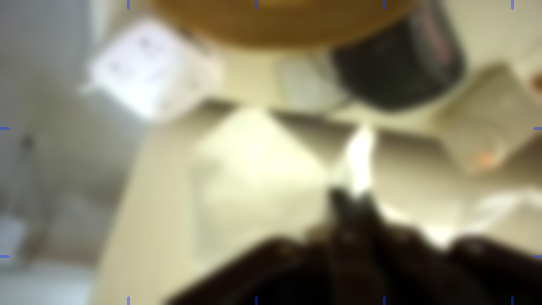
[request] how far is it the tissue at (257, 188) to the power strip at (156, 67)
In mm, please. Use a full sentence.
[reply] The straight-line distance between the tissue at (257, 188) and the power strip at (156, 67) is 290 mm.
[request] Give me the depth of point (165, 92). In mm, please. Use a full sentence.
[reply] Point (165, 92) sits 452 mm from the camera.
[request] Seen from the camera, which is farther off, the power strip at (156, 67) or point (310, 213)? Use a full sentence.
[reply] From the camera's viewpoint, the farther of the power strip at (156, 67) and point (310, 213) is the power strip at (156, 67).
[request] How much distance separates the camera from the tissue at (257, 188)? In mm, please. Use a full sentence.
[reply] The distance between the lens and the tissue at (257, 188) is 175 mm.
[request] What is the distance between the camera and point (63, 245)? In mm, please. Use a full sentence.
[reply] From the lens, point (63, 245) is about 2058 mm away.
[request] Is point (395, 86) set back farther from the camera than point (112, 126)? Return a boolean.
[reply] false
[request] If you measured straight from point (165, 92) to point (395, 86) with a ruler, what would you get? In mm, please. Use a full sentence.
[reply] The estimated distance from point (395, 86) to point (165, 92) is 227 mm.
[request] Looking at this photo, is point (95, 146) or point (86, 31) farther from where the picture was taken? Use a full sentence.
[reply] Of point (95, 146) and point (86, 31), the camera is farther from point (95, 146).
